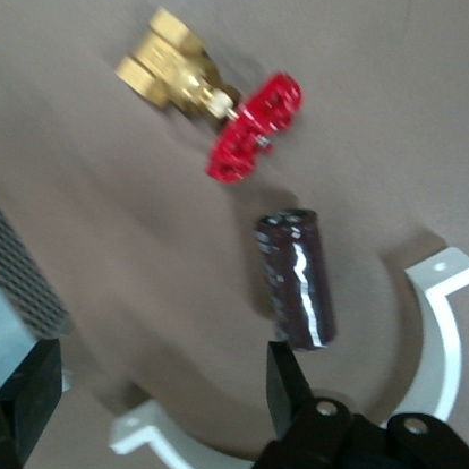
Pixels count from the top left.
TCP delta to the dark electrolytic capacitor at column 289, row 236: Right: 0.05 m / up: 0.05 m / forward: 0.04 m
